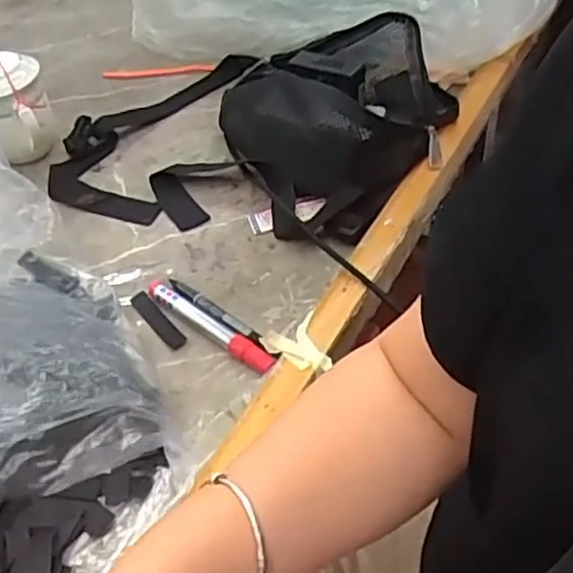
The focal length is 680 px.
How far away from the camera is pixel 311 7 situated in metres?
0.705

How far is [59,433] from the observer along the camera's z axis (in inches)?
17.89

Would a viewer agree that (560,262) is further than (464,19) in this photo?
No

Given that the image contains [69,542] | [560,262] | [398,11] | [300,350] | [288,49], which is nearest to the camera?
[560,262]

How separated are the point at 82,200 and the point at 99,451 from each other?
1.015ft

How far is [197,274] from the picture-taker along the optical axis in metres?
0.601

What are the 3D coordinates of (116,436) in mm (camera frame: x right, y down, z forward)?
(-114, 100, 463)

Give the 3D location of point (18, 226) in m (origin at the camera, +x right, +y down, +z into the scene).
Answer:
(-0.236, -0.053, 0.600)

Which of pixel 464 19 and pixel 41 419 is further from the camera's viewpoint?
pixel 464 19

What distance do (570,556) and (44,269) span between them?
476 mm

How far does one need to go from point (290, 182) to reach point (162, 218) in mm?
128

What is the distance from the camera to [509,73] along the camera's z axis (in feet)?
2.503

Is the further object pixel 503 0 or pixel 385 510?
pixel 503 0

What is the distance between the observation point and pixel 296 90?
2.212 ft

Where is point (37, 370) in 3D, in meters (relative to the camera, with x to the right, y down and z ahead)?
(-0.174, 0.059, 0.483)

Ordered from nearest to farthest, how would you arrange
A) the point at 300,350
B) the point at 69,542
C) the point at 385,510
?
the point at 385,510, the point at 69,542, the point at 300,350

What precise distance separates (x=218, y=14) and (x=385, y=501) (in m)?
0.580

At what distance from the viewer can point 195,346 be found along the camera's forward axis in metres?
0.545

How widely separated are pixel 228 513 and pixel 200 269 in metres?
0.299

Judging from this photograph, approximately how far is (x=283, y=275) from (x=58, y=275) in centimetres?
19.3

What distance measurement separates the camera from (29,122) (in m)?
0.677

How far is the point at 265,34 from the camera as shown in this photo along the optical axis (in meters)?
0.767

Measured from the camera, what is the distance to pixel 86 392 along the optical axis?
1.541 feet
